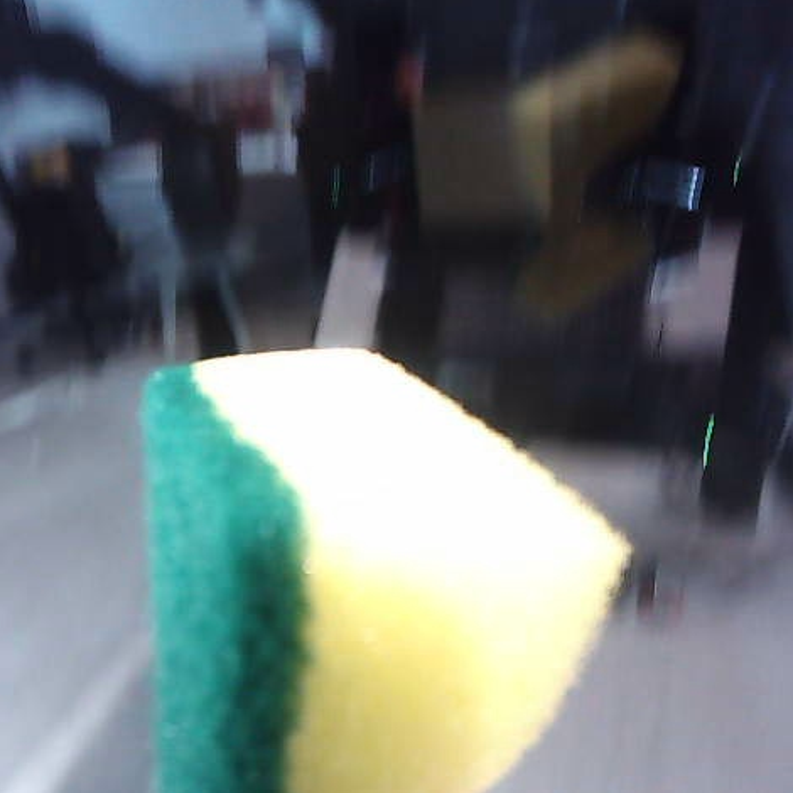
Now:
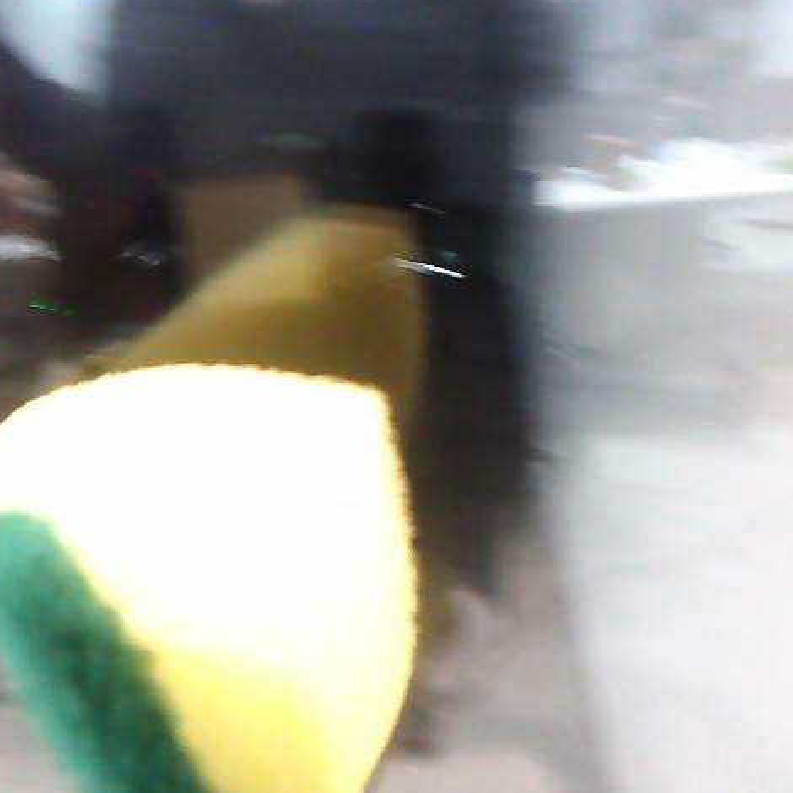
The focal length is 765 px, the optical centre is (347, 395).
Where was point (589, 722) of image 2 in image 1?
out of view
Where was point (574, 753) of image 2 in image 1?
out of view
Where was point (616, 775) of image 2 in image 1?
out of view
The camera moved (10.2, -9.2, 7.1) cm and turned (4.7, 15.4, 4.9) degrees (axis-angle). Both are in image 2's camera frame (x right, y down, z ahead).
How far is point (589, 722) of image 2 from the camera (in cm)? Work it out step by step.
In image 1: out of view, so can't triangulate
Depth ~ 78.0 cm
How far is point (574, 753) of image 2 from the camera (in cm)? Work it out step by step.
In image 1: out of view, so can't triangulate
Depth ~ 74.8 cm
